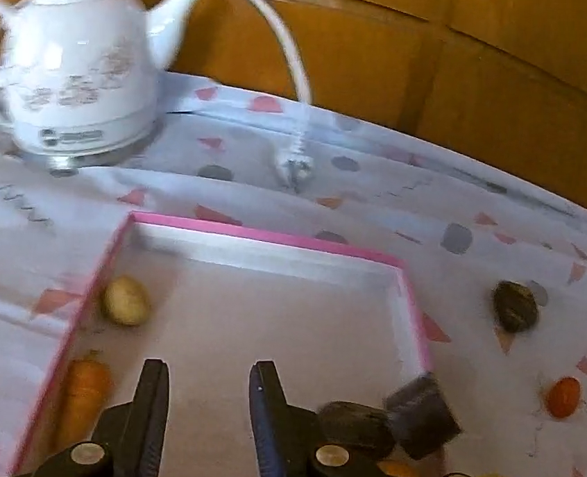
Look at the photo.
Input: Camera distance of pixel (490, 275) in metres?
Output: Depth: 0.355 meters.
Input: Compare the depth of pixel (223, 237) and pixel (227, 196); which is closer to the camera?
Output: Going with pixel (223, 237).
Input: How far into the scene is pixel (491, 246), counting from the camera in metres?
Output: It's roughly 0.367 meters from the lens.
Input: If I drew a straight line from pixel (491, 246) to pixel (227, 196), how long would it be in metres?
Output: They're about 0.243 meters apart.
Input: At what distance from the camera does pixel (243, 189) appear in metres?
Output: I'd say 0.327 meters.
